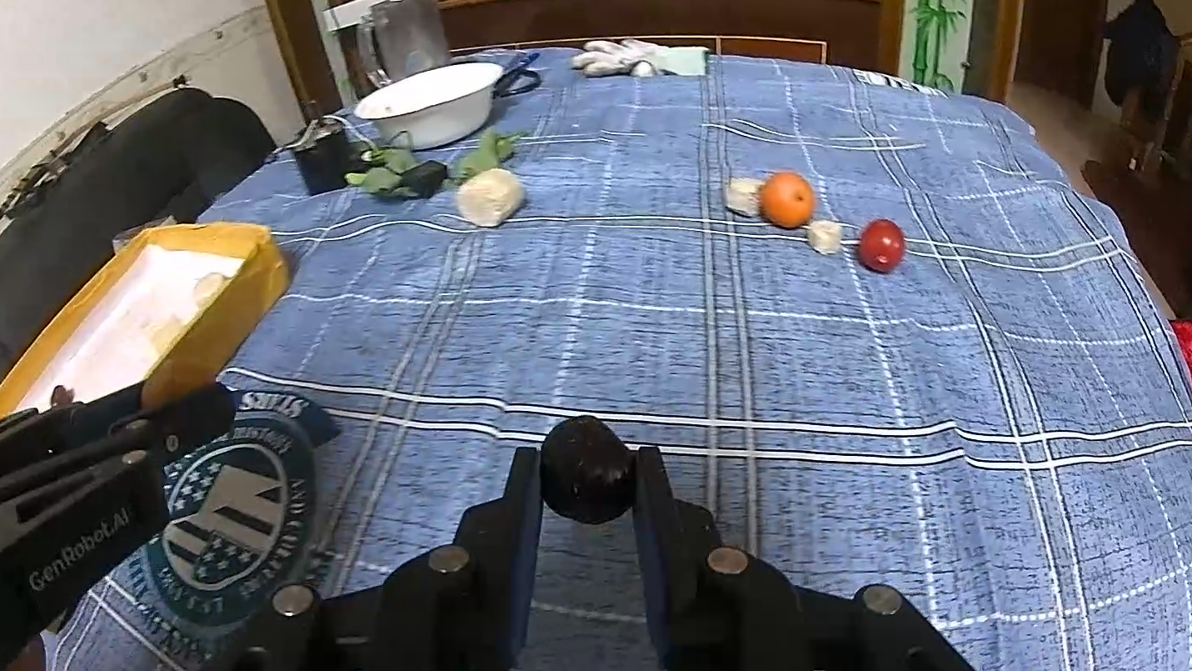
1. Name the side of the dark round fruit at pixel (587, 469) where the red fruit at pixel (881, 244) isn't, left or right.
Left.
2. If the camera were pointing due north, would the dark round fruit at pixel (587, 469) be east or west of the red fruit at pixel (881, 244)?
West.
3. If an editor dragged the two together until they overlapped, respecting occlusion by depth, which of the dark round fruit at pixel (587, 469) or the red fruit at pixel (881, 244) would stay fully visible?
The dark round fruit.
